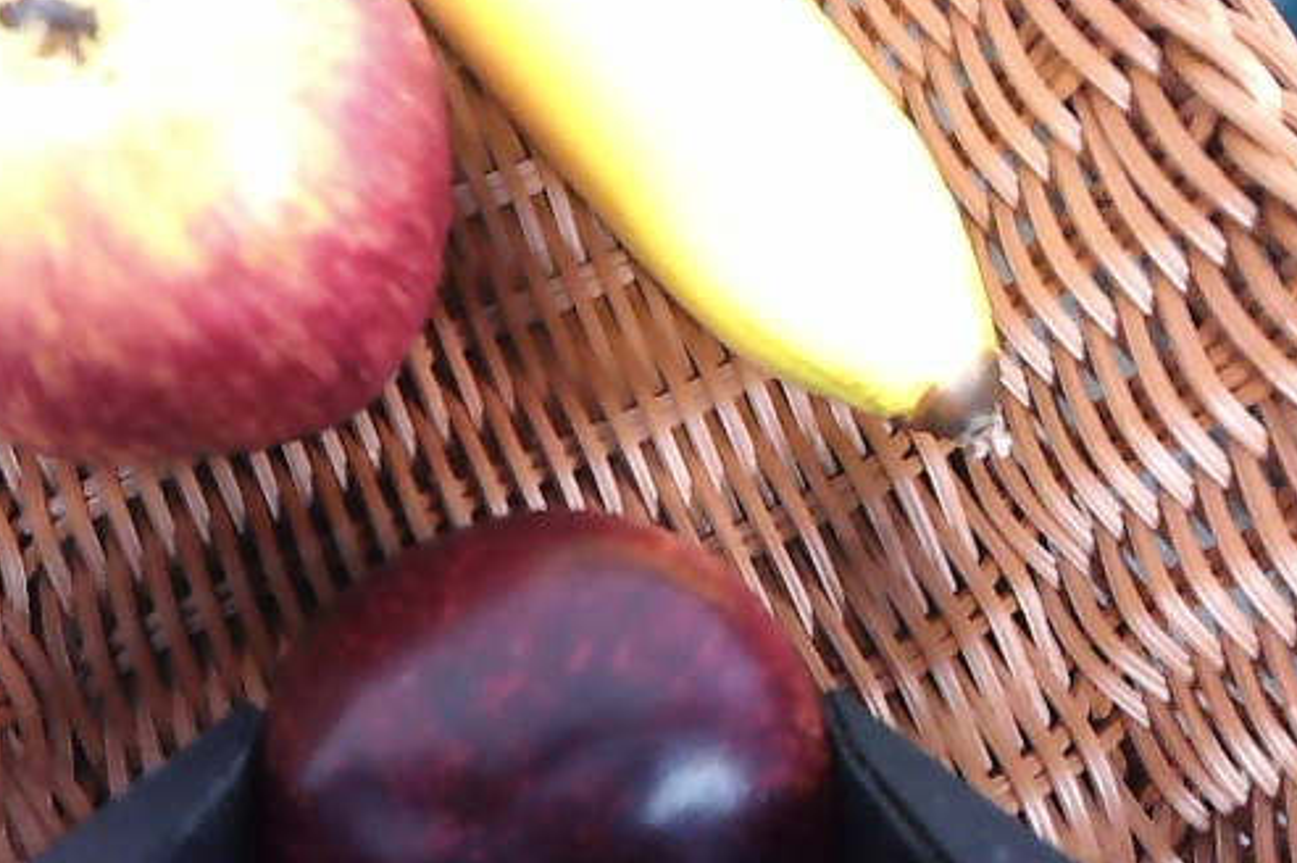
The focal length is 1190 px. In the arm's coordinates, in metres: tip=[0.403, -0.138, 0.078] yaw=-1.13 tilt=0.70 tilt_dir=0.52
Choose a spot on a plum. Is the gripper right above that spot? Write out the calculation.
Plum: pixel (548, 788)
Where the gripper would land: (558, 733)
Error right in the picture: about 0.001 m
Error up in the picture: about -0.007 m
Picture right, in the arm's axes = (cos(yaw), sin(yaw)) = (cos(-1.13), sin(-1.13)) = (0.427, -0.904)
Picture up, in the arm's axes = (-sin(yaw), cos(yaw)) = (0.904, 0.427)
Move = error right * picture right + error up * picture up = 0.001 * (0.427, -0.904) + (-0.007) * (0.904, 0.427) = (-0.006, -0.004) m
Goal = tip + move = (0.403, -0.138) + (-0.006, -0.004) = (0.397, -0.142) m
Length of the move = sqrt((-0.006)^2 + (-0.004)^2) = 0.007 m
Lined up (within 0.02 m)? 0.007 < 0.02, so yes
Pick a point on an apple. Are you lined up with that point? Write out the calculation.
Apple: pixel (119, 130)
Where the gripper would land: (558, 733)
Error right in the picture: about -0.039 m
Error up in the picture: about 0.054 m
Picture right, in the arm's axes = (cos(yaw), sin(yaw)) = (cos(-1.13), sin(-1.13)) = (0.427, -0.904)
Picture up, in the arm's axes = (-sin(yaw), cos(yaw)) = (0.904, 0.427)
Move = error right * picture right + error up * picture up = -0.039 * (0.427, -0.904) + 0.054 * (0.904, 0.427) = (0.032, 0.058) m
Goal = tip + move = (0.403, -0.138) + (0.032, 0.058) = (0.435, -0.080) m
Length of the move = sqrt(0.032^2 + 0.058^2) = 0.066 m
Lined up (within 0.02 m)? 0.066 >= 0.02, so no
